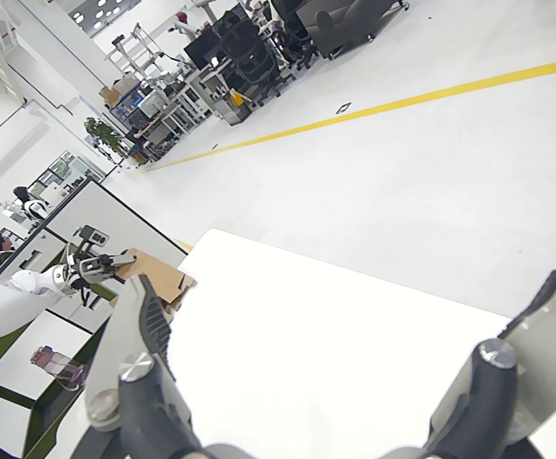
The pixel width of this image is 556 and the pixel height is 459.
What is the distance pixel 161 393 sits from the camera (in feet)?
0.248

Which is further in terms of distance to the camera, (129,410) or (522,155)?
(522,155)

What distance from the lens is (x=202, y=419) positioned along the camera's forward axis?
452 mm

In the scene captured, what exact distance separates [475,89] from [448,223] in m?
0.983

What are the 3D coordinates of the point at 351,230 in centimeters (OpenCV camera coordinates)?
(34.6, 0.5, 155.9)

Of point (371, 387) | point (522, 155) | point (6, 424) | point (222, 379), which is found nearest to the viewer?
point (371, 387)

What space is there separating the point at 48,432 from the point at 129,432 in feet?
4.222

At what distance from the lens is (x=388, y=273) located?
121.5 cm

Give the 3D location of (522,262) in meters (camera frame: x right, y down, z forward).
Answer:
(0.737, 0.097, 0.872)

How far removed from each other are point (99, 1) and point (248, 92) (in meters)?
5.061

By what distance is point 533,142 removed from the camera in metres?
1.148

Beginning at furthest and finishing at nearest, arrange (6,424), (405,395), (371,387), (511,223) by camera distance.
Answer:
(6,424) → (511,223) → (371,387) → (405,395)

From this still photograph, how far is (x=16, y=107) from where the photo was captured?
694.4cm

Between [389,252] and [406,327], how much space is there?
1.017 m

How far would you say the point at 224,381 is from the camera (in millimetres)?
470

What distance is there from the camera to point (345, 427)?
0.983ft

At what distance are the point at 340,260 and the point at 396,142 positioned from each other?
844 mm

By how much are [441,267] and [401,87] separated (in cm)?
167.3

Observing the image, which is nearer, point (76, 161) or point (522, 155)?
point (522, 155)

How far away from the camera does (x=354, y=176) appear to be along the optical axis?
1891 mm

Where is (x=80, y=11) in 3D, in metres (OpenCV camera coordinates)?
(-3.865, -4.266, 6.856)

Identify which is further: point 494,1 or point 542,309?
point 494,1

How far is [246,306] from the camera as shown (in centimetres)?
55.8
